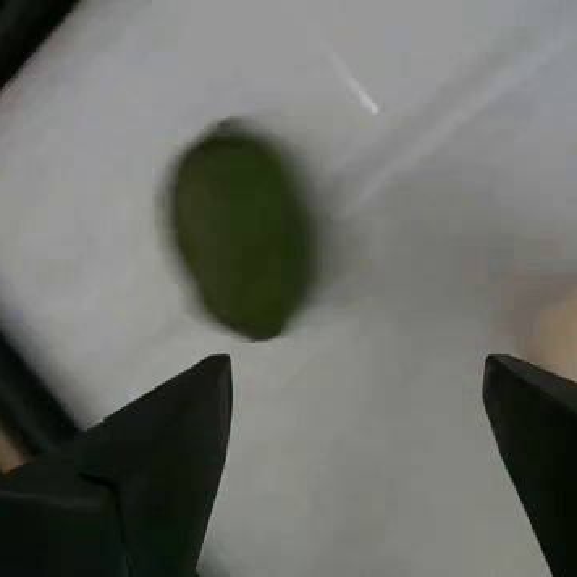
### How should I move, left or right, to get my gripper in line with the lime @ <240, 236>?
left

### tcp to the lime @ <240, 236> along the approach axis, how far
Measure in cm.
6.2

